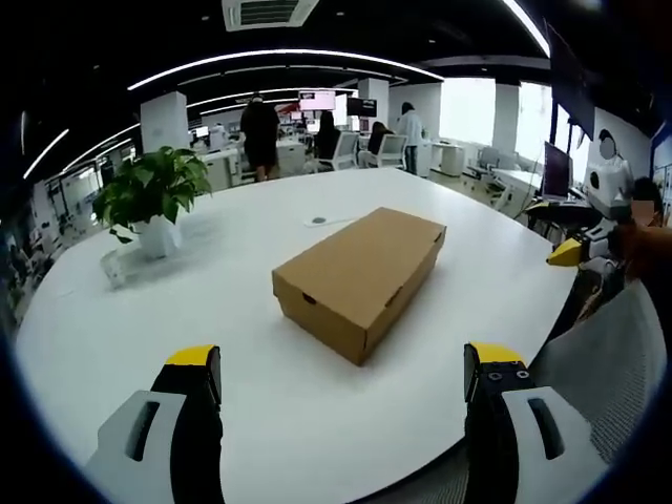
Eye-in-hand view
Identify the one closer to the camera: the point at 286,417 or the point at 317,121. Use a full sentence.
Measured from the camera, the closer of the point at 286,417 and the point at 317,121 is the point at 286,417.

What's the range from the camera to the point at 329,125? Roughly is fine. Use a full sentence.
The point at 329,125 sits 8 ft from the camera.

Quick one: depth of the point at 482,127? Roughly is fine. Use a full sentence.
The point at 482,127 lies at roughly 12 ft from the camera.

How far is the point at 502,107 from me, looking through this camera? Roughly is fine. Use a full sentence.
Seen from the camera, the point at 502,107 lies at a depth of 10 ft.

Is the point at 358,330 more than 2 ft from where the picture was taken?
No

